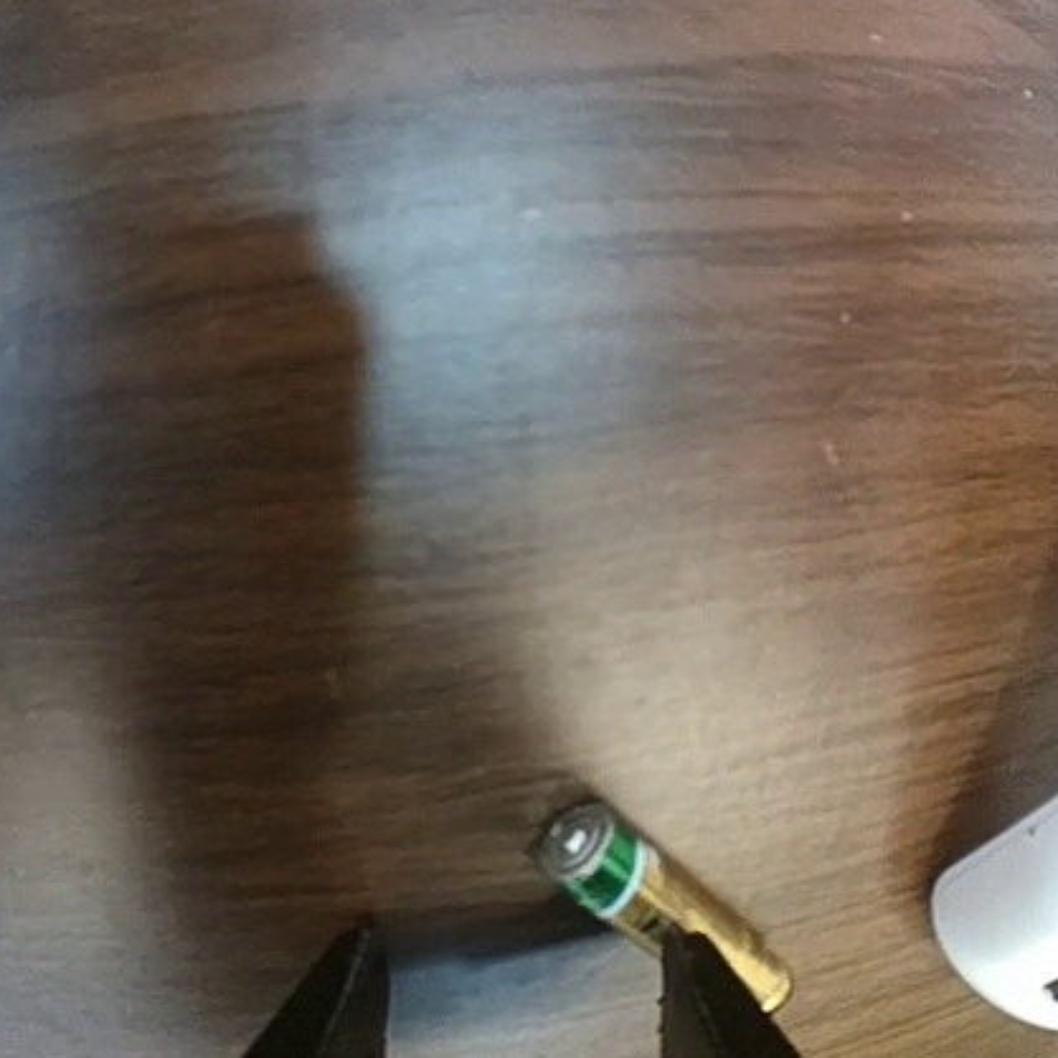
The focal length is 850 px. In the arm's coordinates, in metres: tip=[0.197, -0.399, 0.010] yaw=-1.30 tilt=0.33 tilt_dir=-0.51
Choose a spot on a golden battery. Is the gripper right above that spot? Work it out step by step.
Golden battery: at (612, 871)
Spot straight below the gripper: (512, 942)
Gap right in the image ≈ 0.011 m
Gap up in the image ≈ 0.013 m
Image right, in the arm's axes = (cos(yaw), sin(yaw)) = (cos(-1.30), sin(-1.30)) = (0.267, -0.964)
Image up, in the arm's axes = (-sin(yaw), cos(yaw)) = (0.964, 0.267)
Move = gap right × image right + gap up × image up = 0.011 × (0.267, -0.964) + 0.013 × (0.964, 0.267) = (0.015, -0.007) m
Goal = tip + move = (0.197, -0.399) + (0.015, -0.007) = (0.212, -0.406) m
Length of the move = √(0.015² + (-0.007)²) = 0.017 m
Lined up (within 0.02 m)? 0.017 < 0.02, so yes
